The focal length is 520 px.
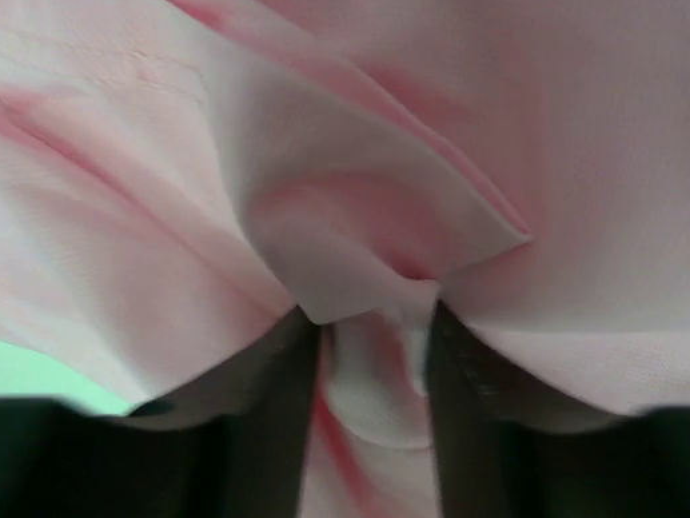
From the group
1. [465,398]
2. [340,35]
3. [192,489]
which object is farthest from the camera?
[340,35]

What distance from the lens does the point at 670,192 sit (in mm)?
114

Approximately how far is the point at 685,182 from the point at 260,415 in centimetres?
10.4

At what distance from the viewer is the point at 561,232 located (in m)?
0.12

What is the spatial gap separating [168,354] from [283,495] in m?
0.07

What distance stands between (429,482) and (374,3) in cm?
12.6

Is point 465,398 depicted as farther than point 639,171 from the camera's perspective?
No

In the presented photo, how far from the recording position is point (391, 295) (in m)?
0.12

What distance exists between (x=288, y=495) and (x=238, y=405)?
34mm

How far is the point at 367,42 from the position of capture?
0.11 meters

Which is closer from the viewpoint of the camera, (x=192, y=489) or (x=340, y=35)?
(x=192, y=489)

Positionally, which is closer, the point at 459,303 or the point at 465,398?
the point at 465,398

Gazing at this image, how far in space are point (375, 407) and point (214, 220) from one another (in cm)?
6.2

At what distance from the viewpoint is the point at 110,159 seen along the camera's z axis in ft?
0.43

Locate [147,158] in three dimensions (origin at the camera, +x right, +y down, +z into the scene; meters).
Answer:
(-0.047, -0.024, 0.127)

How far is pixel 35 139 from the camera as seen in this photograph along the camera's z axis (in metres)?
0.13

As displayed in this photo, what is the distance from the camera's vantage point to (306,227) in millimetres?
120

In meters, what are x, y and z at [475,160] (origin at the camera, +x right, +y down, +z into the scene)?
(0.029, -0.022, 0.113)

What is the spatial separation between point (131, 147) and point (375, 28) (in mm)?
64

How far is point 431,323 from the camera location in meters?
0.12

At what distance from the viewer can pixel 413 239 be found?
0.394ft

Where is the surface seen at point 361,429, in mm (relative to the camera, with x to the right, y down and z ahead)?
(4, 45, 138)

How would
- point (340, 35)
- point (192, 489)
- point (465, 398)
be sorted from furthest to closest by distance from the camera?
point (340, 35)
point (465, 398)
point (192, 489)
